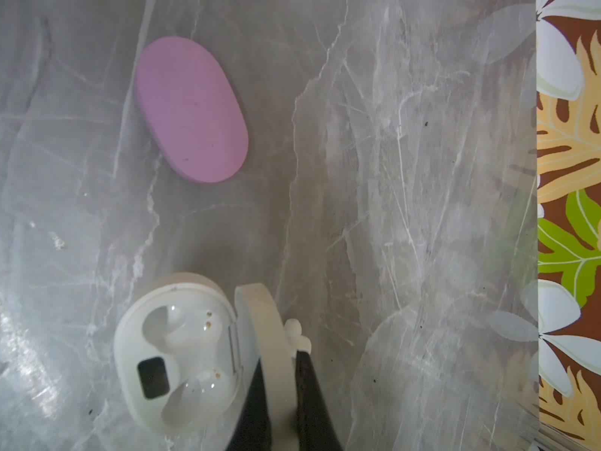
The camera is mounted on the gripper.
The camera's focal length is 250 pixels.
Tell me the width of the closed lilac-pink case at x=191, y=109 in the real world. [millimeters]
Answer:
41 mm
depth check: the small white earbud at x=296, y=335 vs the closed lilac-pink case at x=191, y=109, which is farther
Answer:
the small white earbud
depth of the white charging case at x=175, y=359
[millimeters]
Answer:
93 mm
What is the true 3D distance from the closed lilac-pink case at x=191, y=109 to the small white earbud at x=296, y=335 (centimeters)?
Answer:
14.0 cm
